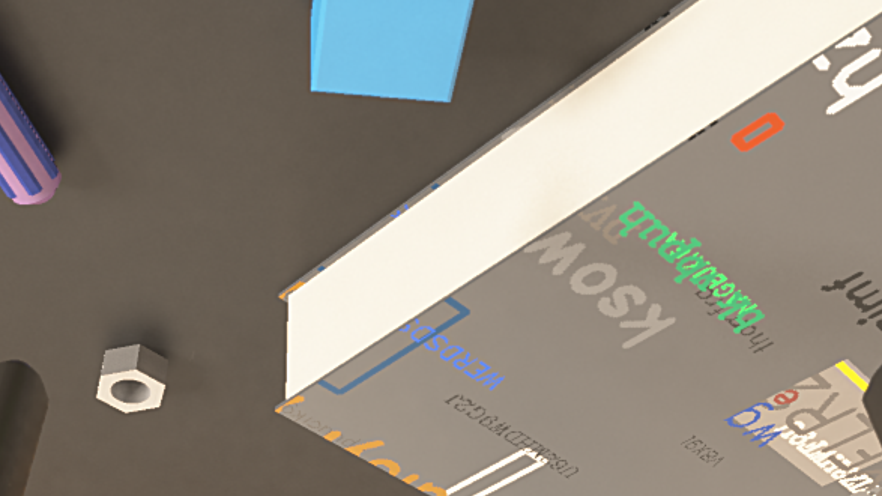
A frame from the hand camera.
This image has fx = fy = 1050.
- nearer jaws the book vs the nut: The book
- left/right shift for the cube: Left by 7 millimeters
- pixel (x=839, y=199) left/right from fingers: Right by 75 millimeters
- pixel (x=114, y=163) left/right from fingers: Left by 66 millimeters
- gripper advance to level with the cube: 64 millimeters
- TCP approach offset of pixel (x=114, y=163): 88 millimeters
